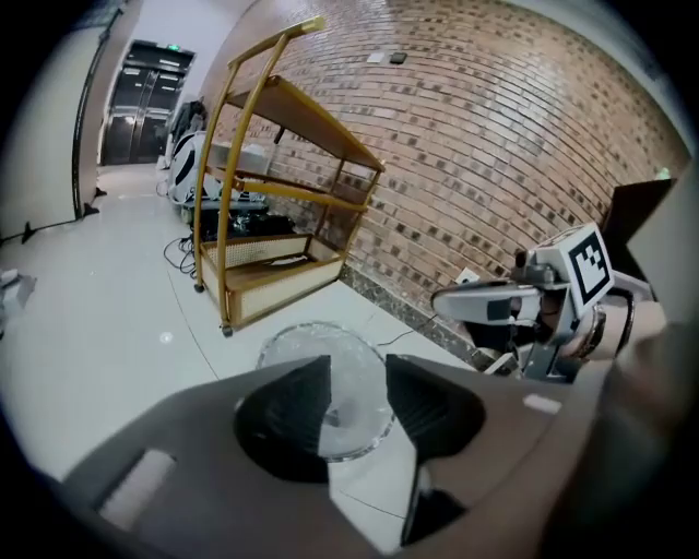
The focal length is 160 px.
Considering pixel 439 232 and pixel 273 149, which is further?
pixel 273 149

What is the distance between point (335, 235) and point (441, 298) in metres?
0.89

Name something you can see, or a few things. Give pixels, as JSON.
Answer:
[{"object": "lined basket", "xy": [358, 384]}]

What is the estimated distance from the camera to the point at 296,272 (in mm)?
593

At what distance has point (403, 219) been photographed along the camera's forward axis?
2.559 ft

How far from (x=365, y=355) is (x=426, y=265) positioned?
2.051 feet

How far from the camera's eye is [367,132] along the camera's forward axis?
722 millimetres

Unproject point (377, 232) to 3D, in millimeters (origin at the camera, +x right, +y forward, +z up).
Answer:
(123, 858, 248)

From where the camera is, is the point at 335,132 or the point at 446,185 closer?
the point at 335,132

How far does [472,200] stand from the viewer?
1.997 feet

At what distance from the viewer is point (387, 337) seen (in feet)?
2.47

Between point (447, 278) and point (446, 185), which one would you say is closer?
point (446, 185)

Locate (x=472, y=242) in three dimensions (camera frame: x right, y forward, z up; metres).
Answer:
(0.542, 0.658, 0.163)

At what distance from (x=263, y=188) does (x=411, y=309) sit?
2.742 ft

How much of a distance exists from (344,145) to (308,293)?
656 millimetres

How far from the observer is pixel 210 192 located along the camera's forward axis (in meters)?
0.79

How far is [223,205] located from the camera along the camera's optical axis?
0.888ft

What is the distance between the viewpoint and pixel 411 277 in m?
0.84
